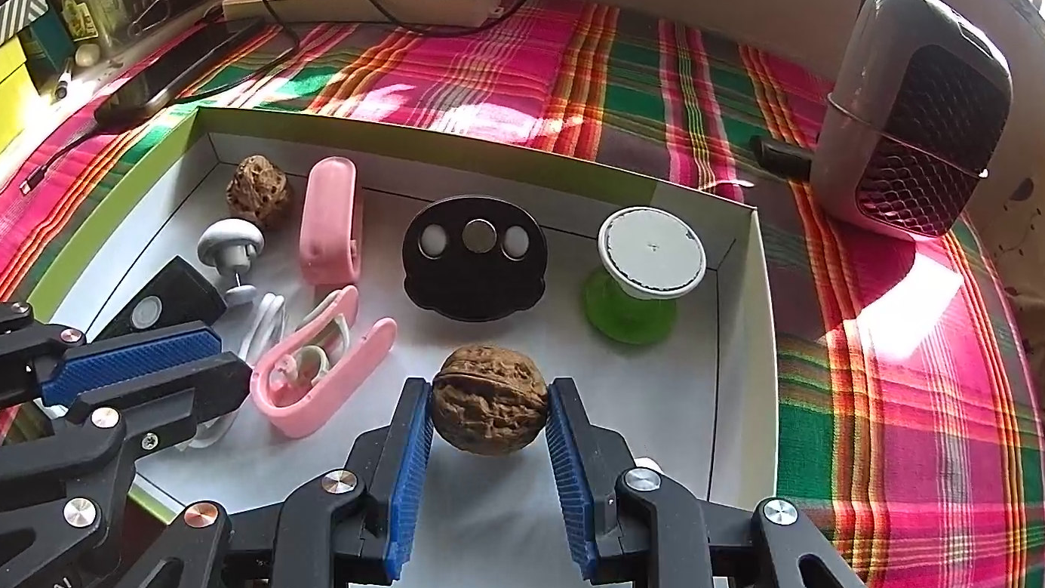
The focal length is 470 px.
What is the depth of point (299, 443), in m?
0.125
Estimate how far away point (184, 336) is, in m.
0.114
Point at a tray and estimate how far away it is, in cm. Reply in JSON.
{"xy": [737, 299], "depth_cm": 14.1}
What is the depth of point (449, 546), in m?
0.109
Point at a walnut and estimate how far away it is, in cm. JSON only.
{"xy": [490, 408], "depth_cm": 10.8}
